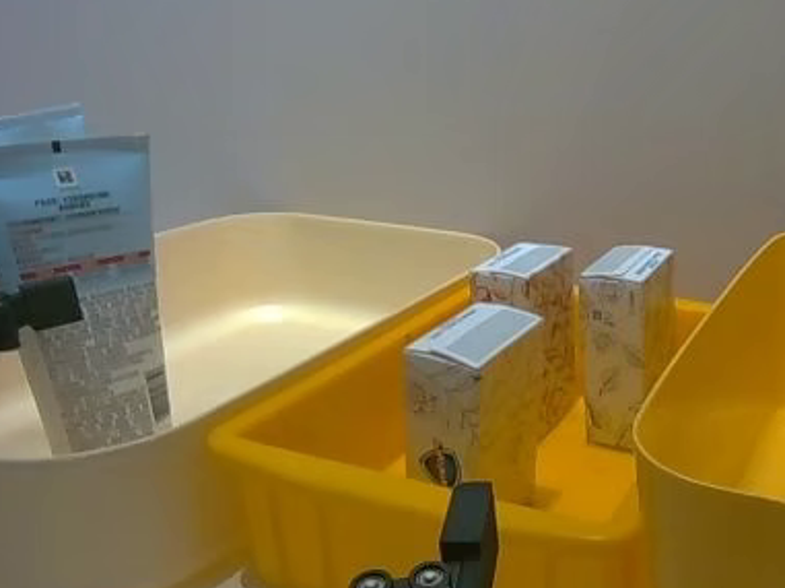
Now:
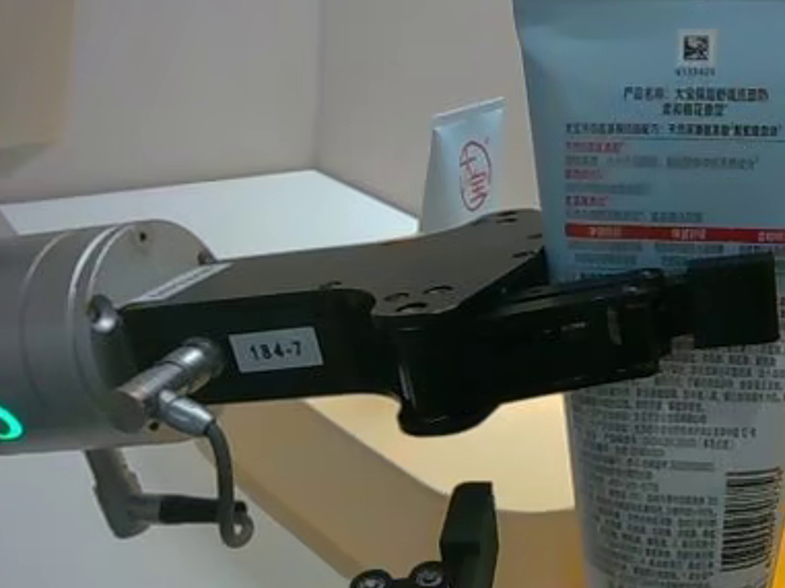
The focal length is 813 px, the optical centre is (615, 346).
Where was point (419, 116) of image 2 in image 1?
hidden
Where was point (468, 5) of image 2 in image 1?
[82, 44]
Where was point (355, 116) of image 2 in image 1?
hidden
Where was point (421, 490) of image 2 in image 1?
out of view
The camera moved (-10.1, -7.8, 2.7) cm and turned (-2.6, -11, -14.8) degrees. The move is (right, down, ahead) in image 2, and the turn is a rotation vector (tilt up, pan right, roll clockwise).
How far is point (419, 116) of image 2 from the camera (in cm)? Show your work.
Same point in image 1: hidden, so can't triangulate
Depth: about 75.0 cm
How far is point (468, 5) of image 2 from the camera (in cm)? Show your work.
Same point in image 1: (82, 44)
Lens distortion: too large to triangulate
Depth: about 67.5 cm
